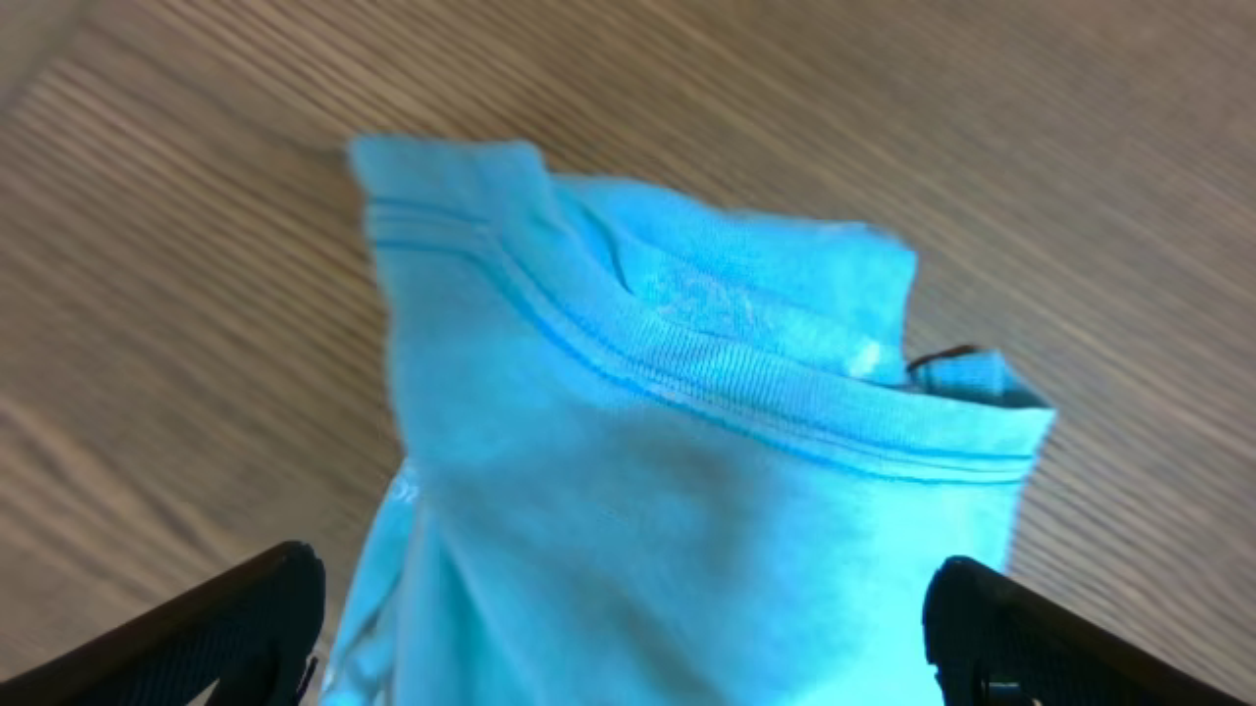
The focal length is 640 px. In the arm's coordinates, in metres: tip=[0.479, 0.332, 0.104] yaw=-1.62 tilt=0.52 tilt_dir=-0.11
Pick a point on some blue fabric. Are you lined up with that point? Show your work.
Blue fabric: pixel (691, 491)
Going straight down, the gripper lands at: (614, 491)
Offset right in the image: about 0.022 m
Offset up in the image: about 0.001 m
Image right, in the arm's axes = (cos(yaw), sin(yaw)) = (cos(-1.62), sin(-1.62)) = (-0.049, -0.999)
Image up, in the arm's axes = (-sin(yaw), cos(yaw)) = (0.999, -0.049)
Move = offset right * image right + offset up * image up = 0.022 * (-0.049, -0.999) + 0.001 * (0.999, -0.049) = (0.000, -0.022) m
Target = tip + move = (0.479, 0.332) + (0.000, -0.022) = (0.479, 0.310) m
Distance to move = sqrt(0.000^2 + (-0.022)^2) = 0.022 m
Lined up (within 0.02 m)? 0.022 >= 0.02, so no
